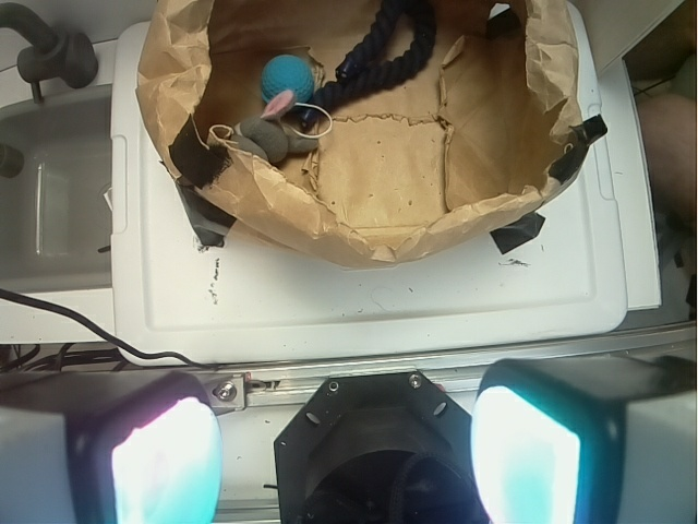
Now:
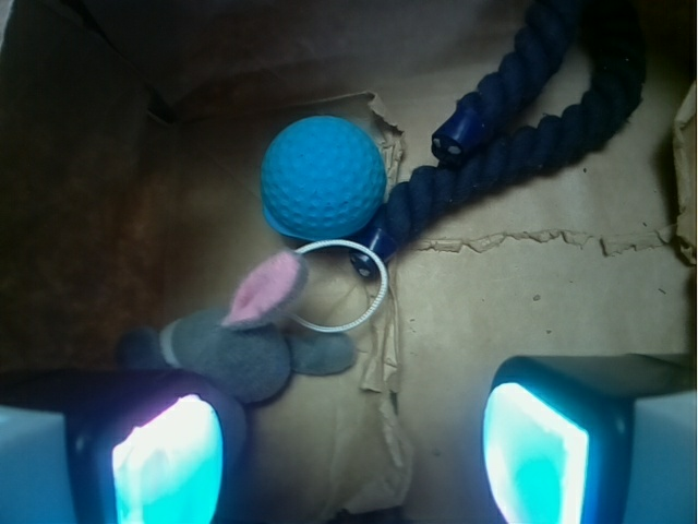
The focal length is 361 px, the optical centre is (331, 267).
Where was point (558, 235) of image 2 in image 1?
[390, 116]
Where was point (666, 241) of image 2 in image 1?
[436, 119]
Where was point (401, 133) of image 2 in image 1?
[323, 66]
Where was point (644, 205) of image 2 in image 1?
[429, 104]
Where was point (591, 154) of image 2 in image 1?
[408, 80]
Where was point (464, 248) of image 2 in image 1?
[348, 120]
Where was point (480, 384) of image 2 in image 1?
[352, 176]
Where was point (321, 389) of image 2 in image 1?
[284, 176]
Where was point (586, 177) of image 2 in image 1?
[405, 90]
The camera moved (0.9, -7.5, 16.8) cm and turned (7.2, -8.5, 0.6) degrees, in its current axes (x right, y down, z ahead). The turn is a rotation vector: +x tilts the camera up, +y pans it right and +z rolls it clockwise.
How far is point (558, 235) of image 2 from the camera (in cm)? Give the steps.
Match in image 1: (390, 116)
Lens distortion: too large to triangulate
Depth: about 12.3 cm
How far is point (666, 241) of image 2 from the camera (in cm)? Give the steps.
Match in image 1: (436, 119)
Lens distortion: too large to triangulate
Depth: about 11.5 cm
